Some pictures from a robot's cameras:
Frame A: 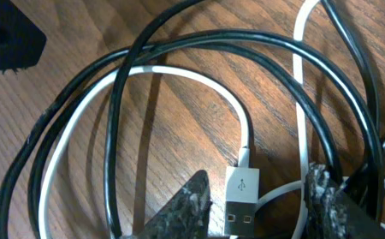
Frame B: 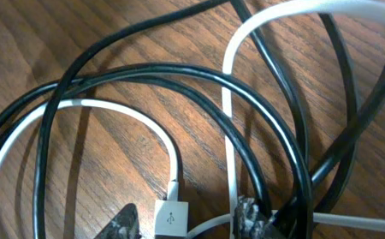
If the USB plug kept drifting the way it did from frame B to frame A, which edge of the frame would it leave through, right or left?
Right.

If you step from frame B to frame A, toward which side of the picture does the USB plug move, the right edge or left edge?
Right edge.

